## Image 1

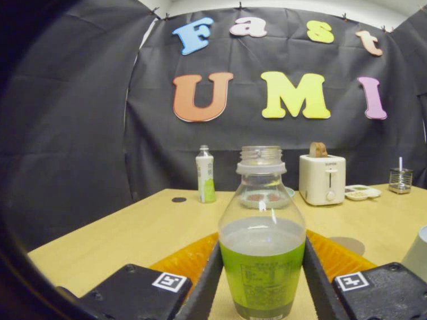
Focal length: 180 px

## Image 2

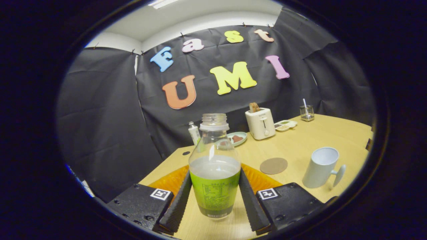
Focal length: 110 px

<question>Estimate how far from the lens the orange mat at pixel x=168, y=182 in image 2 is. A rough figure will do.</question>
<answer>about 90 mm</answer>
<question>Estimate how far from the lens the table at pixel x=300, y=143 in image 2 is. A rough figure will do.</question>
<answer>about 354 mm</answer>
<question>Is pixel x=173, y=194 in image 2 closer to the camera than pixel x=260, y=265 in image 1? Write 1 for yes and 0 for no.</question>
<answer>1</answer>
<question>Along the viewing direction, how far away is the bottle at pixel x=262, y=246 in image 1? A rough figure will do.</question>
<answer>about 96 mm</answer>
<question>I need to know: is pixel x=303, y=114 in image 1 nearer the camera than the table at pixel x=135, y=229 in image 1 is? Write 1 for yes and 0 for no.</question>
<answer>0</answer>
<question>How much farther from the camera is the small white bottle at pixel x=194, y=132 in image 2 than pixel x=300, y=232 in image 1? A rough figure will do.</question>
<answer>560 mm</answer>
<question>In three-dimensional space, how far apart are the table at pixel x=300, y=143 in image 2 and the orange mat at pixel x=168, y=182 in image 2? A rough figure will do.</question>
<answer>about 497 mm</answer>
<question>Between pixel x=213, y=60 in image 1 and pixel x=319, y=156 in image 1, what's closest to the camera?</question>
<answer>pixel x=319, y=156 in image 1</answer>
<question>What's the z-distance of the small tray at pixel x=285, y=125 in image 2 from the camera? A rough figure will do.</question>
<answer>about 630 mm</answer>
